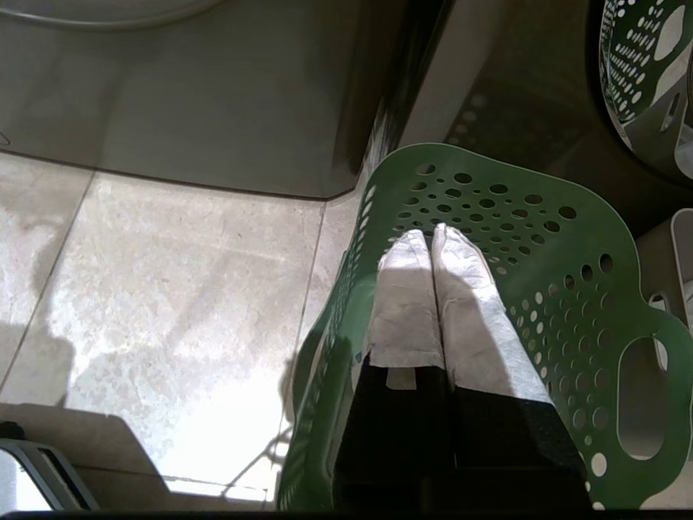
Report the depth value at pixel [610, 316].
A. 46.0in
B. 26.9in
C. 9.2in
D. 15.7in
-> D
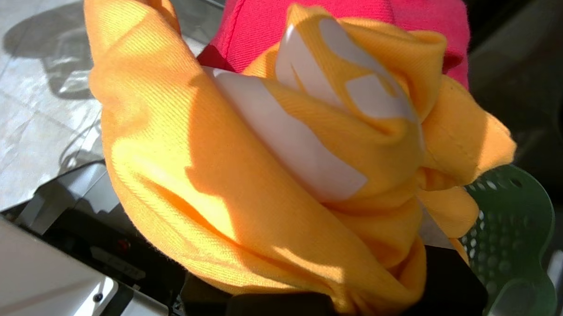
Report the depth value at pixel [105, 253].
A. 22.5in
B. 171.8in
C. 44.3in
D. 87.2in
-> A
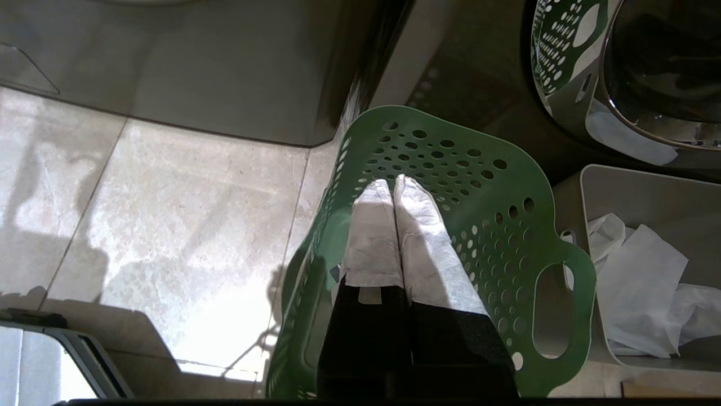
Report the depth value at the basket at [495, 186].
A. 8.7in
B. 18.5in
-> B
